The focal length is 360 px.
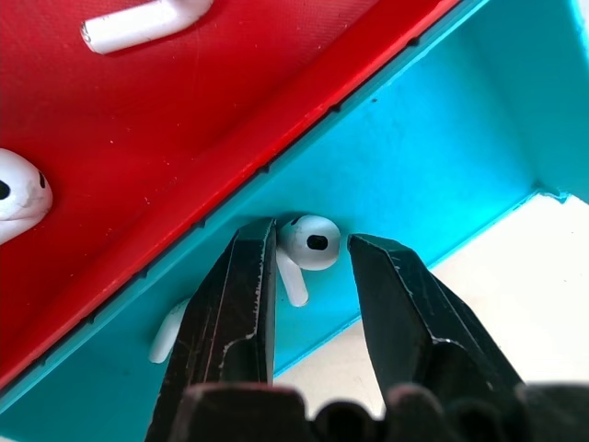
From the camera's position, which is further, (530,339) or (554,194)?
(530,339)

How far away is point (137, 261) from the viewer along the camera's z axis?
0.069 meters

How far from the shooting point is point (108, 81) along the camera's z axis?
0.263ft

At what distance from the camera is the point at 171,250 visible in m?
0.068

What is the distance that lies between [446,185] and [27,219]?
0.110 meters

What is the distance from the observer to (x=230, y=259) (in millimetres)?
77

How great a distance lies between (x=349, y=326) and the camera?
121mm

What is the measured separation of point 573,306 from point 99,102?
0.174 metres

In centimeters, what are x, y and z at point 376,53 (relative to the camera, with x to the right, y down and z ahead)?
(1.5, -2.8, 6.0)

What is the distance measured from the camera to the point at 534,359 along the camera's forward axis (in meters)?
0.149

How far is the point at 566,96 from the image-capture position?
0.072m

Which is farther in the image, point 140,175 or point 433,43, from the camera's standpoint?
point 140,175

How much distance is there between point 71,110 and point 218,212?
46 millimetres

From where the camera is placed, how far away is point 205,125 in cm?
8.7

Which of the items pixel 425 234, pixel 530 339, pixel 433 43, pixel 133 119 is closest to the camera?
pixel 433 43

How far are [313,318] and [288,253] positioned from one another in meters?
0.032

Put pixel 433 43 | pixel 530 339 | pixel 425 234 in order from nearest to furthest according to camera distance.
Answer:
pixel 433 43
pixel 425 234
pixel 530 339

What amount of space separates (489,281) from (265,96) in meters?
0.098

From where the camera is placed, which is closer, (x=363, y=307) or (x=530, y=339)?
(x=363, y=307)

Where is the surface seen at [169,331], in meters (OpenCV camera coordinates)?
(-0.034, 0.032, 0.105)

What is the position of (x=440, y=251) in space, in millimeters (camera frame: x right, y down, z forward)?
(47, 10, 114)

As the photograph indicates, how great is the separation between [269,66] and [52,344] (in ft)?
0.252

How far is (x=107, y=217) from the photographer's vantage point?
93mm
